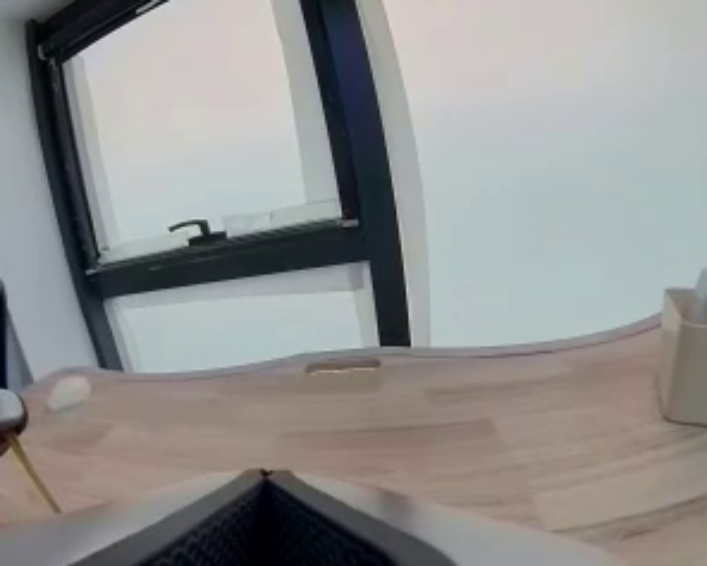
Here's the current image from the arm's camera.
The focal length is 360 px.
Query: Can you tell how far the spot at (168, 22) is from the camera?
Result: 74.7 centimeters.
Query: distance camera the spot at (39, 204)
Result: 74.1 centimeters.
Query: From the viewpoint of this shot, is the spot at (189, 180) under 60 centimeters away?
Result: Nope.
